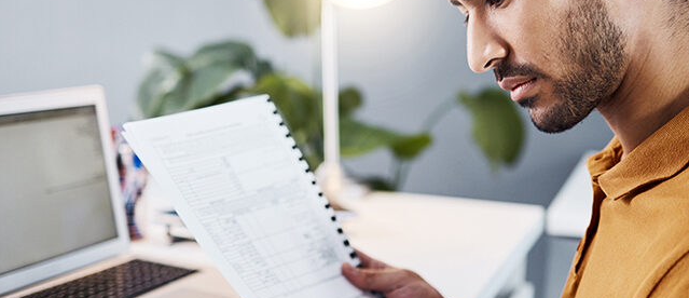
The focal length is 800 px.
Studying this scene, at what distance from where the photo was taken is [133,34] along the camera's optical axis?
2.76 meters

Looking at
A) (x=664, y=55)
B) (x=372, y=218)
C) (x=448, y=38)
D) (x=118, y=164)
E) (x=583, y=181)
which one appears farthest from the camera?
(x=448, y=38)

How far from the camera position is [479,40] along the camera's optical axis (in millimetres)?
777

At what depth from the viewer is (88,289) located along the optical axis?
1051 mm

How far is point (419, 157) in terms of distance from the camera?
105 inches

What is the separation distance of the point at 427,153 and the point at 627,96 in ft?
6.29

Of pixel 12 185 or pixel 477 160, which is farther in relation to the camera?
pixel 477 160

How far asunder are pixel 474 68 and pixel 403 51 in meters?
1.85

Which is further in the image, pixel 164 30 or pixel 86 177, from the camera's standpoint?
pixel 164 30

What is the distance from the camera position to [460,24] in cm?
252

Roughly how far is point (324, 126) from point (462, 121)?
0.63 metres

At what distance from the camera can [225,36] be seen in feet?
9.33

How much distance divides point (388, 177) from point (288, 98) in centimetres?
79

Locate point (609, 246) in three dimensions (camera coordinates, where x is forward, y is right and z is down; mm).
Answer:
(726, 242, 89)

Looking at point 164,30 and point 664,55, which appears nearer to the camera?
point 664,55

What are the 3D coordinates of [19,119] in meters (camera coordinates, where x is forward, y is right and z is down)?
(1.08, -0.43, -0.04)

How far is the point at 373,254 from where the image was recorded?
1.31 meters

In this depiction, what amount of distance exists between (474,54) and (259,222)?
29cm

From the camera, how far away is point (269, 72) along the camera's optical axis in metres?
2.20

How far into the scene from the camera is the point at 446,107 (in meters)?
2.59

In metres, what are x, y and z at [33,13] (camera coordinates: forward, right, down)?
(2.40, -0.91, -0.40)

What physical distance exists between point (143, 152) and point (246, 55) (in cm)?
136

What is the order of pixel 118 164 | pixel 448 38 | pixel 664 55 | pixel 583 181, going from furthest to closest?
pixel 448 38
pixel 583 181
pixel 118 164
pixel 664 55
